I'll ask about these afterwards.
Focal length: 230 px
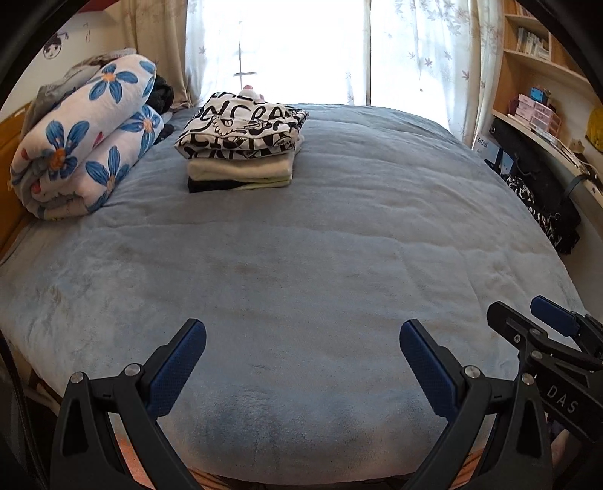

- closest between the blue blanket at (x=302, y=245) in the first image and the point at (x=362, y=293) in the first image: The point at (x=362, y=293) in the first image.
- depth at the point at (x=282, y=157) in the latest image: 50 centimeters.
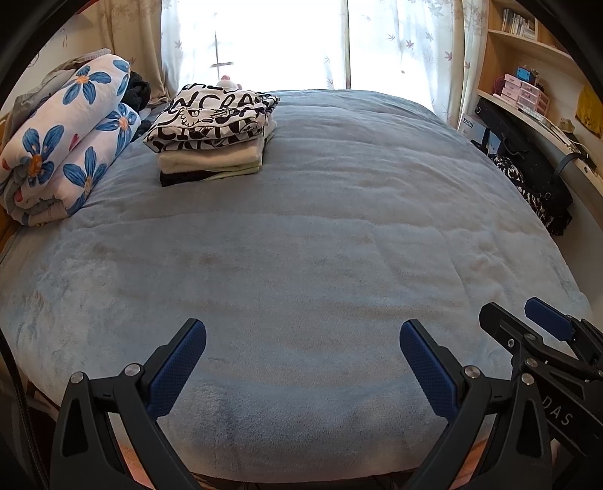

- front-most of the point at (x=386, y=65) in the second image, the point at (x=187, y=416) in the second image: The point at (x=187, y=416) in the second image.
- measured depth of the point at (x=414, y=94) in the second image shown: 102 centimeters.
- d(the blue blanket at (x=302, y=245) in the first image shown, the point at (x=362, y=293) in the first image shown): 13 centimeters.
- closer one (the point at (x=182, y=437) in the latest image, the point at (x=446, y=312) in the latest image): The point at (x=182, y=437) in the latest image.
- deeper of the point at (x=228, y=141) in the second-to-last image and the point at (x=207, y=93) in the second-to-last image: The point at (x=207, y=93) in the second-to-last image.
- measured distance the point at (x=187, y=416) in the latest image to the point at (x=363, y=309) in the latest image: 25 centimeters.
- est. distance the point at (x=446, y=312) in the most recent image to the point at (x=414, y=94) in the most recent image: 137 centimeters.
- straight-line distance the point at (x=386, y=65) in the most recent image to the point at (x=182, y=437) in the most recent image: 160 centimeters.
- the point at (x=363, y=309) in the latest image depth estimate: 28 centimeters.
